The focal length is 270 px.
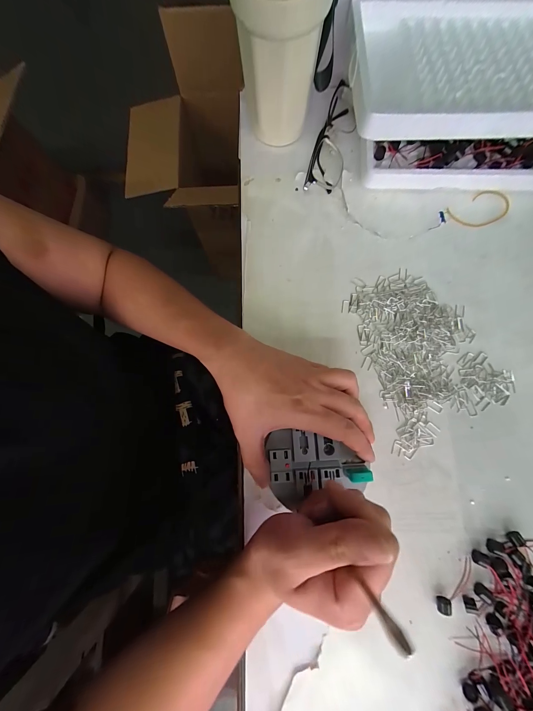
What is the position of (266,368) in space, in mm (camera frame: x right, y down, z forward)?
(0, 12, 233)

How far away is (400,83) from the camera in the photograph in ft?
0.868

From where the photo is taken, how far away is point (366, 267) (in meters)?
0.312

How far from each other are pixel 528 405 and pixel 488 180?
257 mm

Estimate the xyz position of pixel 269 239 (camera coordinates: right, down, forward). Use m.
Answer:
(0.004, -0.137, 0.315)

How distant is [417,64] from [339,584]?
45.7cm

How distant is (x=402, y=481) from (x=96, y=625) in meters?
0.586

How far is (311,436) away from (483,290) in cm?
25.9

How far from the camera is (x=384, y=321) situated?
0.989 feet

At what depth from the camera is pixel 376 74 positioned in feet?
0.853

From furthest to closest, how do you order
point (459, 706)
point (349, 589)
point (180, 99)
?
point (180, 99) → point (459, 706) → point (349, 589)

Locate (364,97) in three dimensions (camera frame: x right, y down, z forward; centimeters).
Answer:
(9.3, -24.6, 25.4)

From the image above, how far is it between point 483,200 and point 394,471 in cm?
34.0

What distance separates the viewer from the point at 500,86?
0.267m

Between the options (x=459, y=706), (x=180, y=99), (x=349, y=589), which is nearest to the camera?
(x=349, y=589)

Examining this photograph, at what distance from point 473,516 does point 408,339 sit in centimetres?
18.6

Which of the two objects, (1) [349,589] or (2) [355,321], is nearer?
(1) [349,589]

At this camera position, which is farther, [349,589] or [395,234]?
[395,234]

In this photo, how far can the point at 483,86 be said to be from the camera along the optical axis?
0.266 m

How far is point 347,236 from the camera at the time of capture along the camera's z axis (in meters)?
0.323

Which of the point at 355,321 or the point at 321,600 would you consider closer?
the point at 321,600

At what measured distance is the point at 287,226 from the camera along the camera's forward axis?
12.44 inches

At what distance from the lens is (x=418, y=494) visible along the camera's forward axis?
0.270 meters
